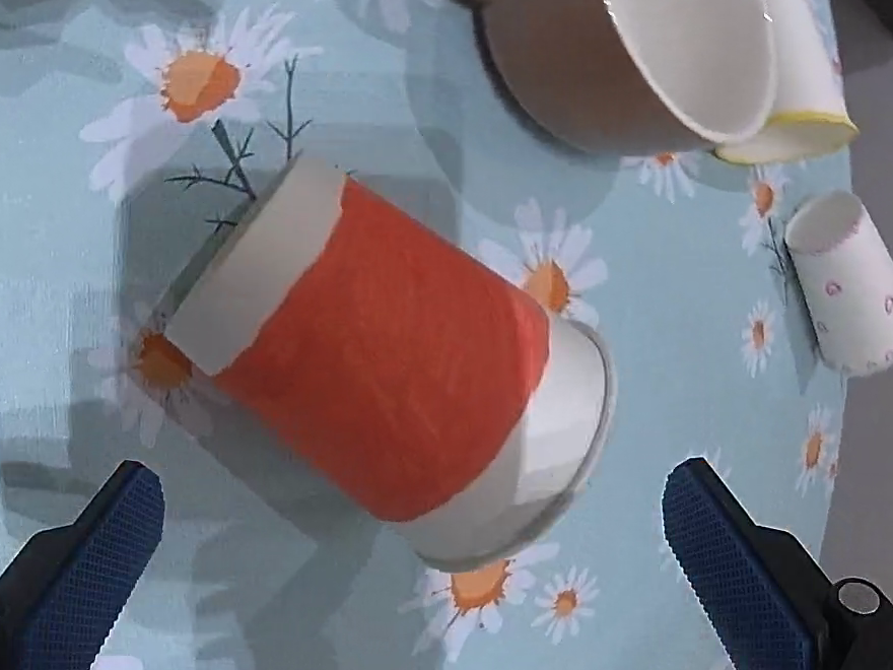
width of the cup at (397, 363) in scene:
6.0 cm
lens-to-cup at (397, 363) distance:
12.2 cm
